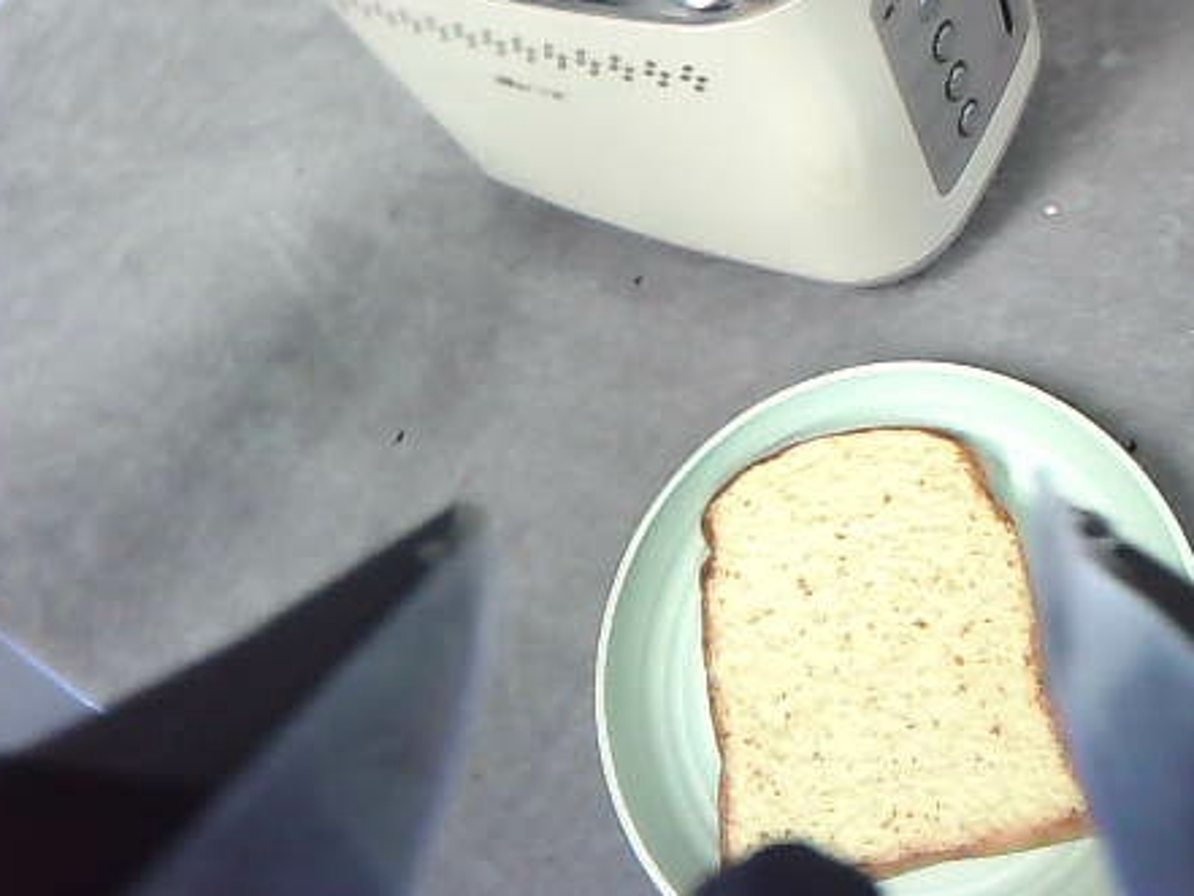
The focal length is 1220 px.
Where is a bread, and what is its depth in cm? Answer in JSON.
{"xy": [889, 737], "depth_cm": 37.7}
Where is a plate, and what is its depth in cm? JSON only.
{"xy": [1051, 894], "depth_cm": 35.4}
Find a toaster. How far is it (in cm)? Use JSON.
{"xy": [721, 14], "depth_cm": 34.4}
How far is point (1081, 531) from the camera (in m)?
0.120
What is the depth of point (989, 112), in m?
0.454
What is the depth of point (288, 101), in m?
0.669
